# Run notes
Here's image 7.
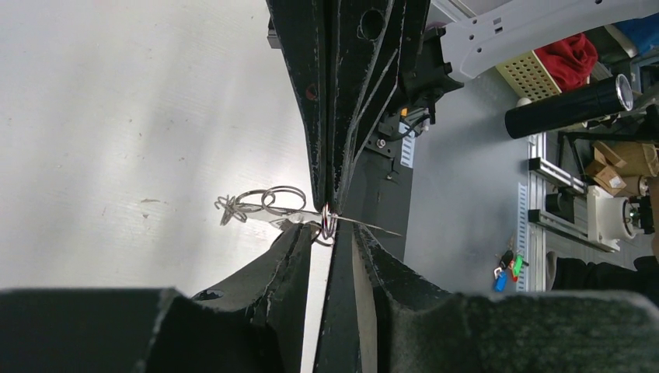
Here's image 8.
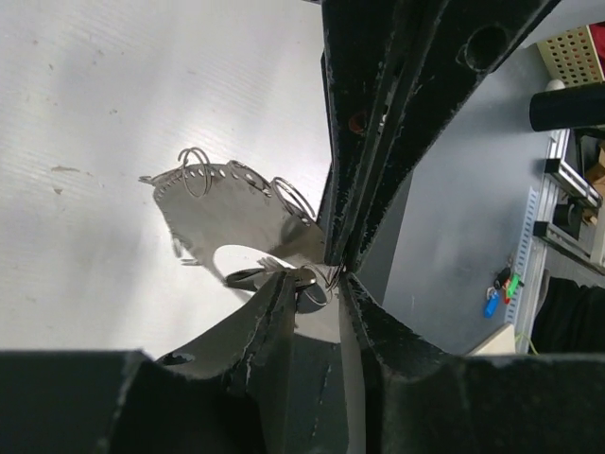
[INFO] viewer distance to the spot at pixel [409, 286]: 540 mm
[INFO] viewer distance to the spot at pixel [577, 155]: 2658 mm
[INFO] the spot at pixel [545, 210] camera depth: 776 mm
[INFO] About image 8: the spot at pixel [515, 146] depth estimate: 687 mm
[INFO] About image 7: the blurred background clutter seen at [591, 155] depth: 2976 mm
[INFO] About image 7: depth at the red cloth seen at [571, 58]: 771 mm
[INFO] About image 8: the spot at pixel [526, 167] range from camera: 714 mm
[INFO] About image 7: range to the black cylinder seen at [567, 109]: 668 mm
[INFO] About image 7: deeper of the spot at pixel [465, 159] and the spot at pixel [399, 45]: the spot at pixel [465, 159]
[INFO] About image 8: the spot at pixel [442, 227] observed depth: 577 mm
